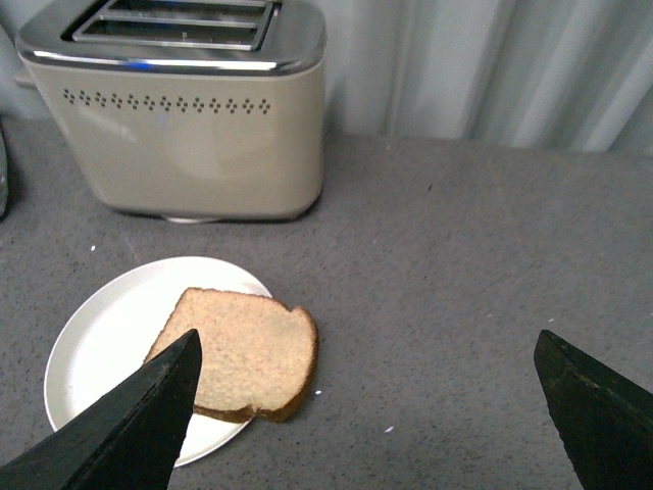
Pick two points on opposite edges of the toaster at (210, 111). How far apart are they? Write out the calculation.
Physical span ≈ 24.0 cm
Edge pixels: (49, 111), (323, 111)
Apparent span = 323 - 49 = 274 px
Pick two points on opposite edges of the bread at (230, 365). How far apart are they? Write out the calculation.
Physical span ≈ 10.4 cm
Edge pixels: (217, 417), (248, 294)
Apparent span = sqrt((248 - 217)^2 + (417 - 294)^2) = 127 px
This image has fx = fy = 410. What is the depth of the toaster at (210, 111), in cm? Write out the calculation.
Depth = focal length * physical span / apparent span = 410 * 24.0 / 274 = 35.9 cm
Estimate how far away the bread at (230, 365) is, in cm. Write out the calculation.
Depth = focal length * physical span / apparent span = 410 * 10.4 / 127 = 33.6 cm
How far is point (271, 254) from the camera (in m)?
0.422
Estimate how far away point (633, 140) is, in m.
0.584
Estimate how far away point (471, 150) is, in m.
0.561
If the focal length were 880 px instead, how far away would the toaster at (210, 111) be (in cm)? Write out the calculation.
Depth = focal length * physical span / apparent span = 880 * 24.0 / 274 = 77.1 cm
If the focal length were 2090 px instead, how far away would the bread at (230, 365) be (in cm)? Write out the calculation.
Depth = focal length * physical span / apparent span = 2090 * 10.4 / 127 = 171.1 cm
